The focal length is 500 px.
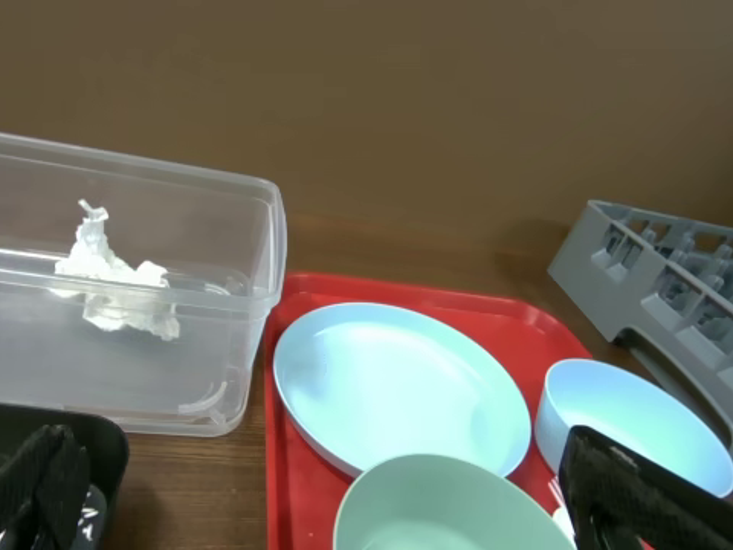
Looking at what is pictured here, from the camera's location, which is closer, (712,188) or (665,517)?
(665,517)

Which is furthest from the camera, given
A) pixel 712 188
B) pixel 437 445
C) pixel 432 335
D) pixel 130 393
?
pixel 712 188

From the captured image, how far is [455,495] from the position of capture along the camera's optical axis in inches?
10.63

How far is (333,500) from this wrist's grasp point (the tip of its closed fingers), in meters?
0.210

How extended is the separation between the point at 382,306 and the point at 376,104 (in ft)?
0.827

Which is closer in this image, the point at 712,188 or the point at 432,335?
the point at 432,335

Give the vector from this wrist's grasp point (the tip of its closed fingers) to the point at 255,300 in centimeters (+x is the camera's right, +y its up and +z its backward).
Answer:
(-5.0, 2.1, -16.3)

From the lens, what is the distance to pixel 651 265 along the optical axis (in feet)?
1.656

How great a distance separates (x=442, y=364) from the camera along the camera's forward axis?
415 millimetres

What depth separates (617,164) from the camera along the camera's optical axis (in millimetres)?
658

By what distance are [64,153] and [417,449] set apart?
1.099 ft

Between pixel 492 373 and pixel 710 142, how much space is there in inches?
19.54

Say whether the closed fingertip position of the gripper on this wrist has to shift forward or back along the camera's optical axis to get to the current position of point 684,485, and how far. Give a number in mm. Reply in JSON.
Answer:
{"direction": "back", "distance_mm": 23}

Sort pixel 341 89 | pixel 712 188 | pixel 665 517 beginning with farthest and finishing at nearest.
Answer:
1. pixel 712 188
2. pixel 341 89
3. pixel 665 517

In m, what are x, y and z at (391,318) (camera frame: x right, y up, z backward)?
(0.021, -0.038, -0.436)

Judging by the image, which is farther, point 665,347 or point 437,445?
point 665,347

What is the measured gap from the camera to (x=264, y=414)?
324 mm

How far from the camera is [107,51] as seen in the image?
1.577 ft

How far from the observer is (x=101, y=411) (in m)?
0.279

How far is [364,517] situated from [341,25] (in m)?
0.464

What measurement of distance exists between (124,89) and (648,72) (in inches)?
23.31

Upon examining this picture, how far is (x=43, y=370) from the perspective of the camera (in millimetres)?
288

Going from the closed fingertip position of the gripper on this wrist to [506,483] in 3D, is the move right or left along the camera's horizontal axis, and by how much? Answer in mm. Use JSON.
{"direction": "right", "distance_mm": 81}

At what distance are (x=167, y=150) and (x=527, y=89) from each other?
16.47 inches

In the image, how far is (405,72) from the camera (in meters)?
0.549

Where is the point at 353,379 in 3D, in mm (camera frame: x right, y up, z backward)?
(-10, -78, -372)

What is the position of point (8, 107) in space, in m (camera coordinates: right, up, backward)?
(-0.378, 0.177, -0.489)
